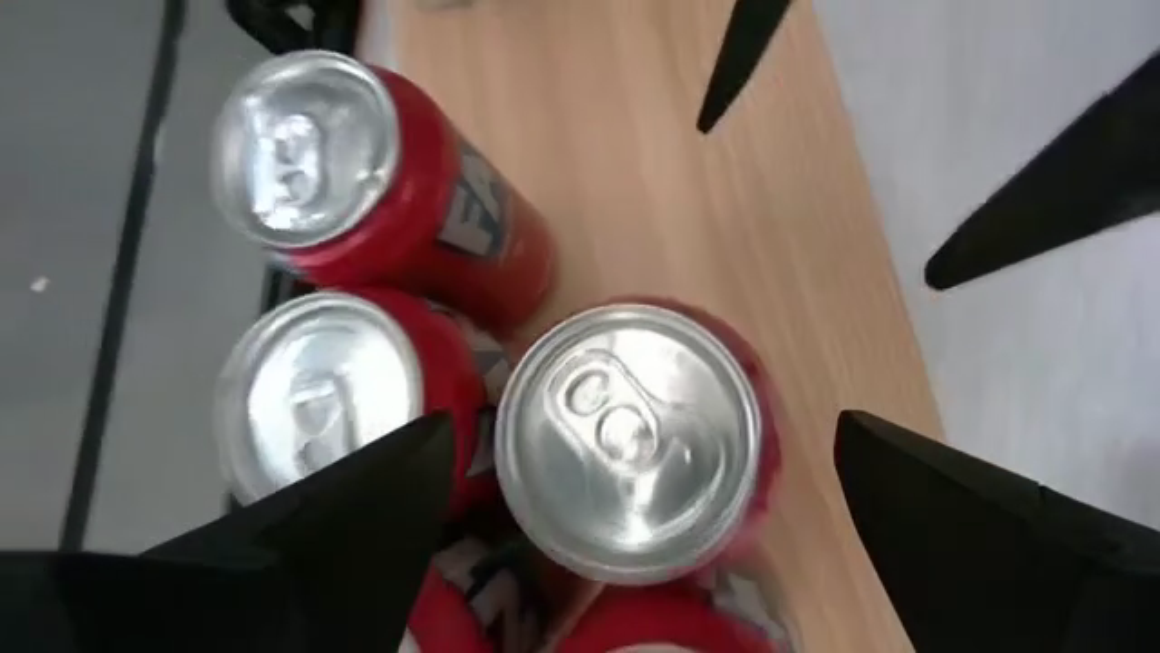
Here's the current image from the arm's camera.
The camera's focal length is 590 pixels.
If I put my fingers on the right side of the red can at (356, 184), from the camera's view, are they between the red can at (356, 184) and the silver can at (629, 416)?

Yes.

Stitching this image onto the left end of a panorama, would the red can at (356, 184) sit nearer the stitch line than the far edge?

No.

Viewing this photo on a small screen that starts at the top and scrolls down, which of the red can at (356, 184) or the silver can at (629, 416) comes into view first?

The red can.

